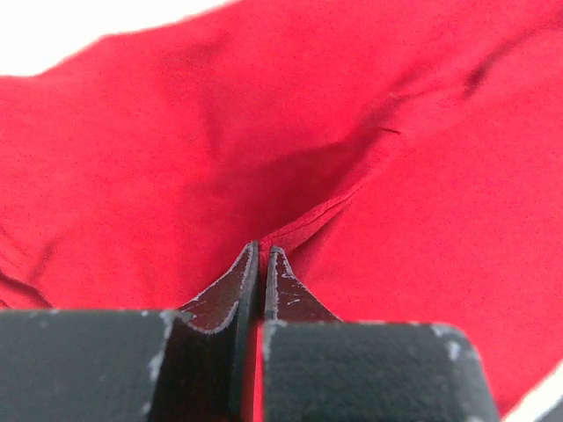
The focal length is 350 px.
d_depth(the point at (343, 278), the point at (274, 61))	4.5 cm
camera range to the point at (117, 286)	17.8 cm
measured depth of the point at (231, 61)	17.6 cm
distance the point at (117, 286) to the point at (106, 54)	11.3 cm
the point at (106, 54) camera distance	15.7 cm
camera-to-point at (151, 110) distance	16.9 cm
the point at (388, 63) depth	19.8 cm
